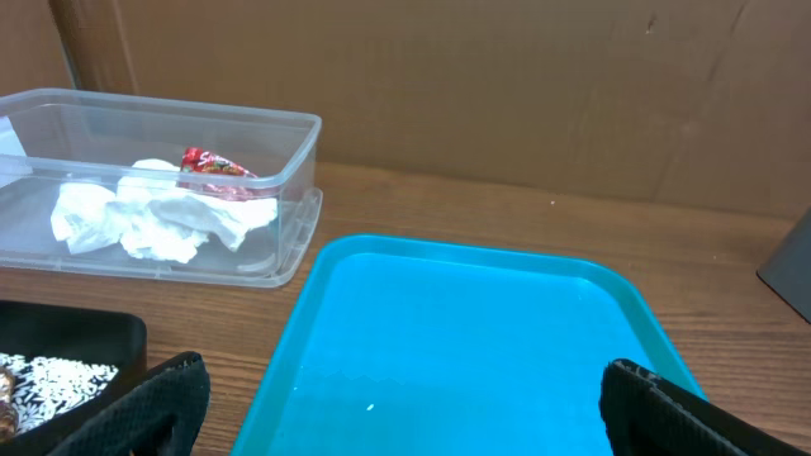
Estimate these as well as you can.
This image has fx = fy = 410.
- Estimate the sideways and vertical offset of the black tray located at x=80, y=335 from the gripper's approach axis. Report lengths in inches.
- 8.6 in to the left; 4.4 in down
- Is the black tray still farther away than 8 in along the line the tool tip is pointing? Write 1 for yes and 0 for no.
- 0
